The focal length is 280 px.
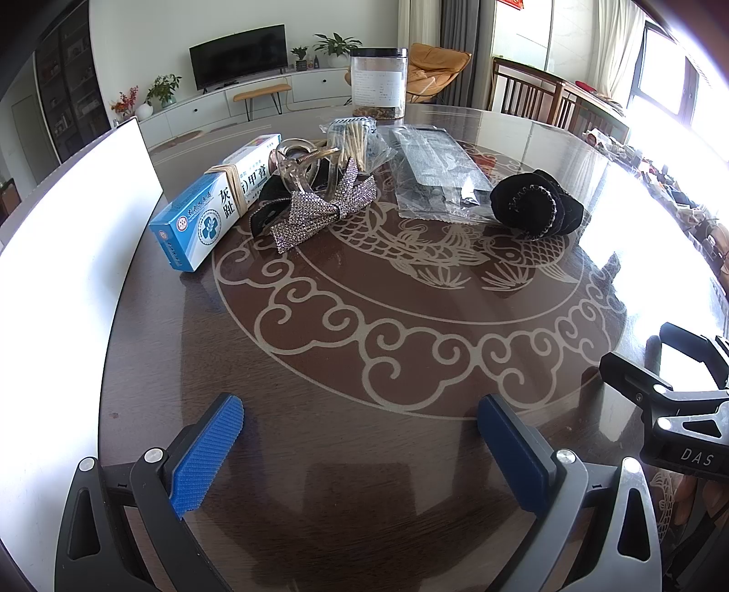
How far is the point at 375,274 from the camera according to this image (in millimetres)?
159

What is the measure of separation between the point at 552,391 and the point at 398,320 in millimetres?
91

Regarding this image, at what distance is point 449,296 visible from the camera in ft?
0.49

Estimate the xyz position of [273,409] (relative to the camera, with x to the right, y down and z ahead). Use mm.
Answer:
(-37, 41, 115)

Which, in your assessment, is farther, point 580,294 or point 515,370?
point 580,294

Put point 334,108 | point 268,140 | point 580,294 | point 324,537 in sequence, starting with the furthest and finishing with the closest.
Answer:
point 334,108 > point 268,140 > point 580,294 > point 324,537

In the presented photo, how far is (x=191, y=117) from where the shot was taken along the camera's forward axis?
177.8 centimetres

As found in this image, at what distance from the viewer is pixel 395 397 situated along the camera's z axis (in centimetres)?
11.8

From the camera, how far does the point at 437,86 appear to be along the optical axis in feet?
4.54

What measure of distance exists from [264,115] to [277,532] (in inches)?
112.86

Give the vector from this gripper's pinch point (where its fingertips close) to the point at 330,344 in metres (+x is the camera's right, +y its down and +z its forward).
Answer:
(-0.013, -0.021, 0.003)

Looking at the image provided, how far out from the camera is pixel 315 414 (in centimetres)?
11.4

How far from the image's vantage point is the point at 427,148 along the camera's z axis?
24.8 cm

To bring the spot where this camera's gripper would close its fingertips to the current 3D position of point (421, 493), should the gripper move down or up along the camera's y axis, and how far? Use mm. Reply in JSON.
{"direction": "down", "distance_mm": 37}

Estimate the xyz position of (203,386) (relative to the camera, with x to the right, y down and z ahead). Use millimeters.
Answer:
(-76, 35, 120)

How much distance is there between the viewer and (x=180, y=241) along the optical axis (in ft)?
0.45

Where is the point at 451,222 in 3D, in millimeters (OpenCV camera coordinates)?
(69, -68, 189)

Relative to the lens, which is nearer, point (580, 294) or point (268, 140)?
point (580, 294)

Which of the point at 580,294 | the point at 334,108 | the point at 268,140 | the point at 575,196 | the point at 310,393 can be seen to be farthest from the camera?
the point at 334,108

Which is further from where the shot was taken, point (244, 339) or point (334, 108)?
point (334, 108)

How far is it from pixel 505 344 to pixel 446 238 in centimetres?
8.4

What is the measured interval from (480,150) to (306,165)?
255mm

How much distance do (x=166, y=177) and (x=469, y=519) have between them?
17.10 inches

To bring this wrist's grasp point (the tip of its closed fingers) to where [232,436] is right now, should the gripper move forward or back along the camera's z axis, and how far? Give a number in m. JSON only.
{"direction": "back", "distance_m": 0.033}

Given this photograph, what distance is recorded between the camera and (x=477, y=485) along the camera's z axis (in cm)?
9.4

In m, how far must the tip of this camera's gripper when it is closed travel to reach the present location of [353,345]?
0.02

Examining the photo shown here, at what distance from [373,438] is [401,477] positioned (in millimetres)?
20
